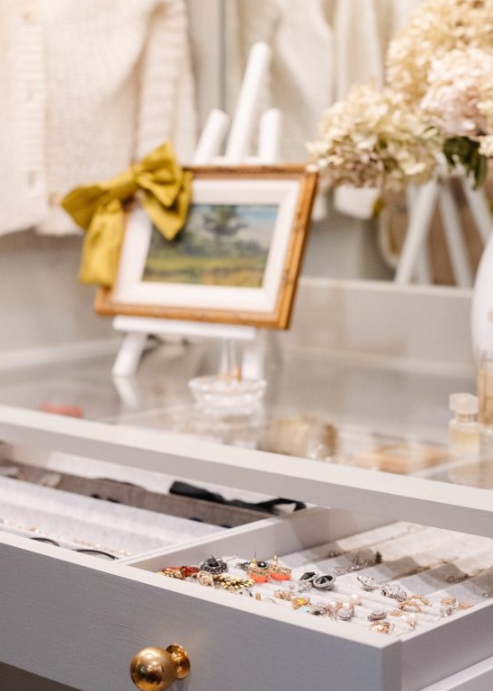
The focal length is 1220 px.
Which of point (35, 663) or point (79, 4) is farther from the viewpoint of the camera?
point (79, 4)

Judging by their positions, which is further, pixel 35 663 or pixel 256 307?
pixel 256 307

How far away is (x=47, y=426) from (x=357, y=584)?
46cm

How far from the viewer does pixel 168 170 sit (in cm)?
174

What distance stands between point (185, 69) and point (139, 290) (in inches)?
21.5

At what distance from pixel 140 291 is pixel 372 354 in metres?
0.42

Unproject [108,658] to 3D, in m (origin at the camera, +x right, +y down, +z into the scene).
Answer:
(-0.10, 0.24, 0.92)

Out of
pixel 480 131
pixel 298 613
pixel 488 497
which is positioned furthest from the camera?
pixel 480 131

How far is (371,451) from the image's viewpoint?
4.27 feet

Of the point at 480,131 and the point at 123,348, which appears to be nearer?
the point at 480,131

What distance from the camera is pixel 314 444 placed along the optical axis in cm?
132

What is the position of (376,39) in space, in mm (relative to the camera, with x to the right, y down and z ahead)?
(205, -484, 1929)

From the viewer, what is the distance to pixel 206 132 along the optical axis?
1837 mm

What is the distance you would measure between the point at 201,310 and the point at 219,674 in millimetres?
882

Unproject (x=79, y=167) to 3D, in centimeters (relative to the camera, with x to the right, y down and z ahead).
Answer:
(-27, -29, 195)

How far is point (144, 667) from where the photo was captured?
86cm

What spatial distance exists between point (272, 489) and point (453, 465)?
198 millimetres

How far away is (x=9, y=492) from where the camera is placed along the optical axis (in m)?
1.36

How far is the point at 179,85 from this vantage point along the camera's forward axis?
2107 mm

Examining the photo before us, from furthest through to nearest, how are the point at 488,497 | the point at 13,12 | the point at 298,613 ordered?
the point at 13,12 > the point at 488,497 > the point at 298,613

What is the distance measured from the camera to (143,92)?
2.02m

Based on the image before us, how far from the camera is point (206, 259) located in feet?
5.65

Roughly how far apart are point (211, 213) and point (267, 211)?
3.5 inches
